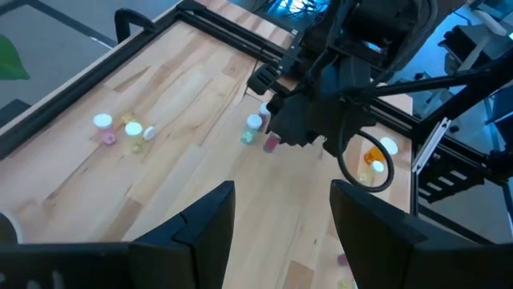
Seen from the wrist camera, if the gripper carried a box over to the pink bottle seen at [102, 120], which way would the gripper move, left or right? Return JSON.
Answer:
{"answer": "left"}
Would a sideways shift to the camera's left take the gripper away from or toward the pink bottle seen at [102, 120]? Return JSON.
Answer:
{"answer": "toward"}
